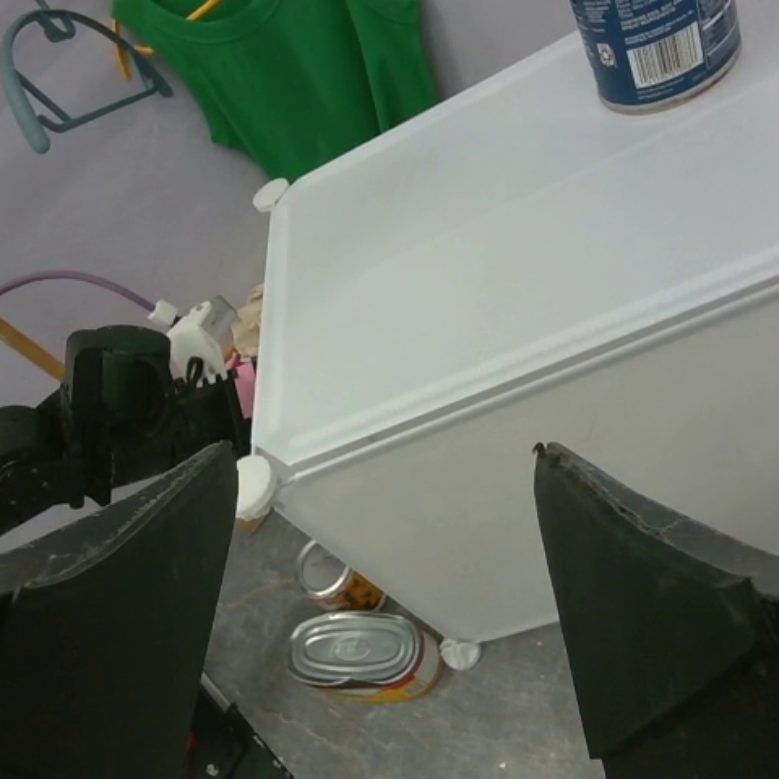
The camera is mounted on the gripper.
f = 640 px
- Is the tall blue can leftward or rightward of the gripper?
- right
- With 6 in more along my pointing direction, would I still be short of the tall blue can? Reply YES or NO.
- YES
